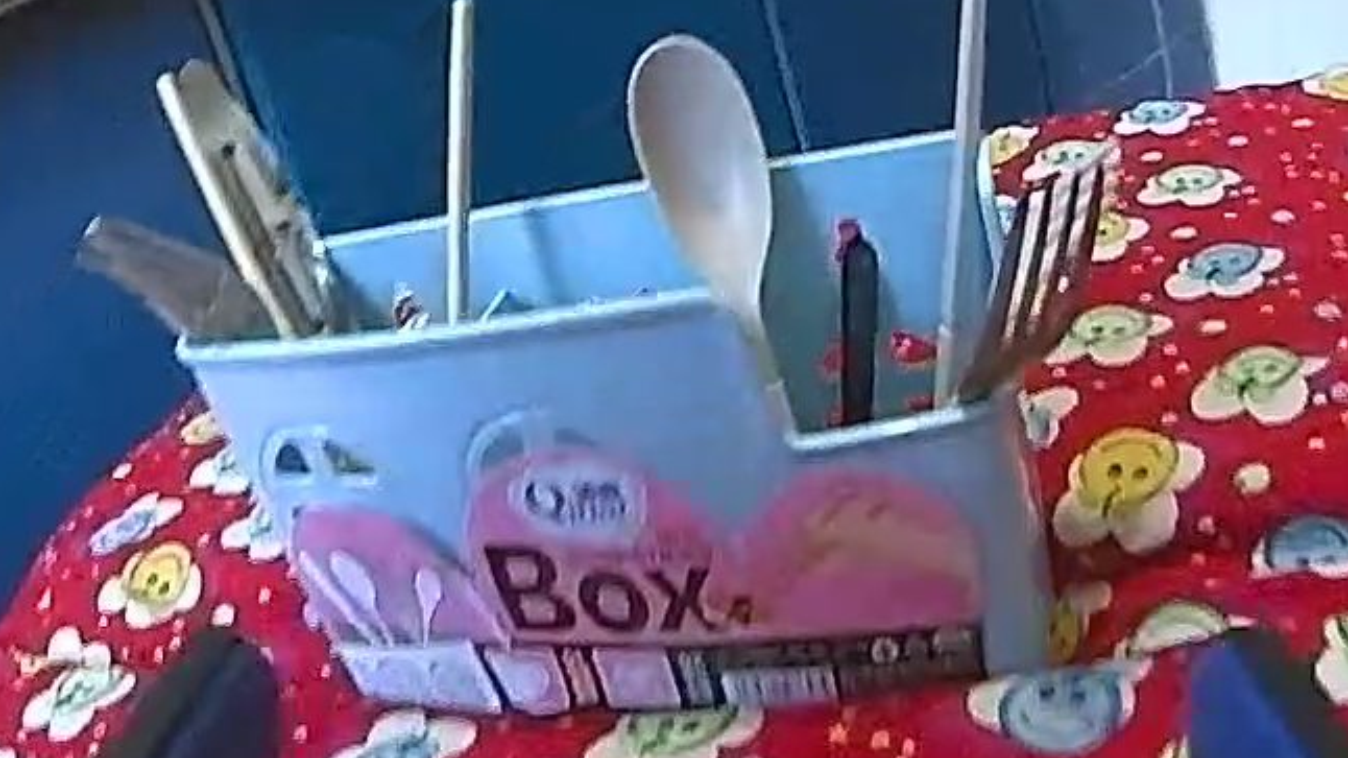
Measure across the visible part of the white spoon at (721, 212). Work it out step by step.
Physical size: about 7.1 cm
Endpoints: (663, 37), (763, 338)
Size in pixels = sqrt((763 - 663)^2 + (338 - 37)^2) = 317 px
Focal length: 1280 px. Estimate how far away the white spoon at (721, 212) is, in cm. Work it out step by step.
Depth = focal length * physical size / size in pixels = 1280 * 7.1 / 317 = 28.7 cm
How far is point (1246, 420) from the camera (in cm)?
32.1
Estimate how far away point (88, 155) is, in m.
0.748
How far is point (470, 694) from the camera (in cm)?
31.2
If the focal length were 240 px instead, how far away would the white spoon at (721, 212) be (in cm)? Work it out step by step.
Depth = focal length * physical size / size in pixels = 240 * 7.1 / 317 = 5.4 cm
